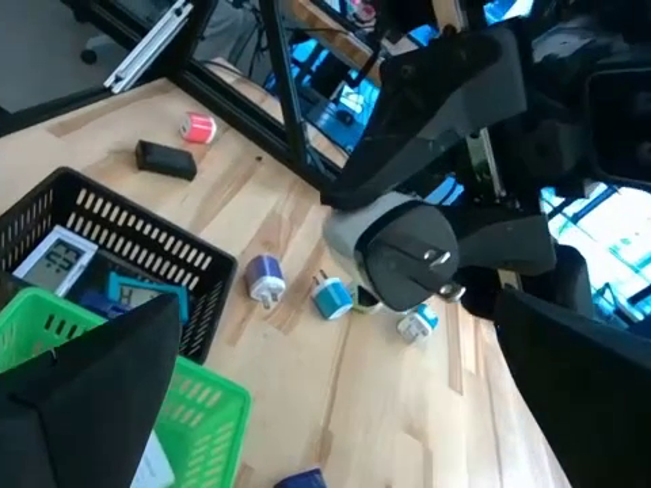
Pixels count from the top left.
**Question:** To slide the display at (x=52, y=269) toward the centre of the photo, which side of it should I push, right or left?
**Answer:** left

**Question:** If only the gripper can be moved, which way, left or right, should it go in the camera image to line up with the display?
**Answer:** left

